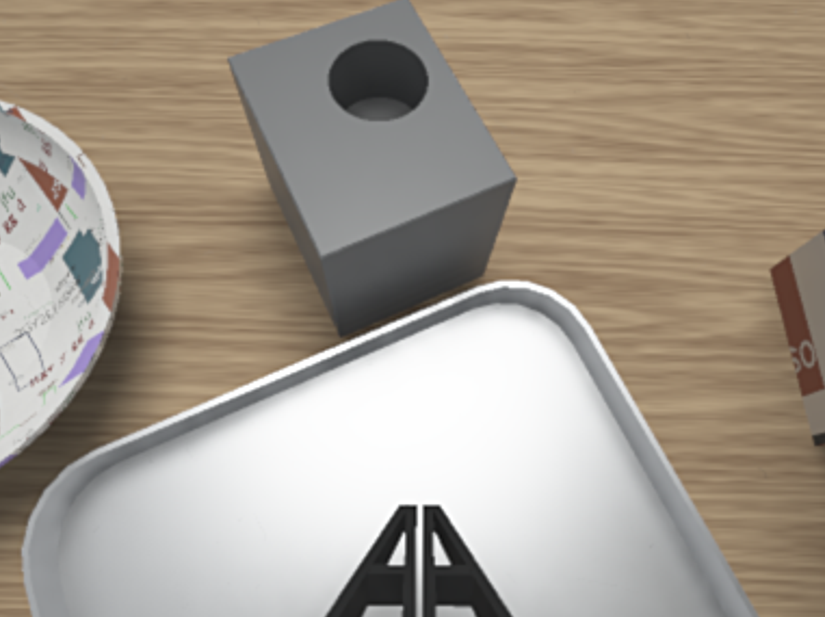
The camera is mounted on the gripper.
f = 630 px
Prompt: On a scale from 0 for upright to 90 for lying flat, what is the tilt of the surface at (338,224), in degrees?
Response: 90

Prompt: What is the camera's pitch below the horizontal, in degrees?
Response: 70

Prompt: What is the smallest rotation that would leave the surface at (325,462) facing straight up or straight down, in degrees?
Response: 0

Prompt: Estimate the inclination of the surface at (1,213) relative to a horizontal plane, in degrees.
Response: 35

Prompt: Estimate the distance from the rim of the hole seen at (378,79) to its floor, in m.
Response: 0.024

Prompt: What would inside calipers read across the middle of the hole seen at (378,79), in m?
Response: 0.027

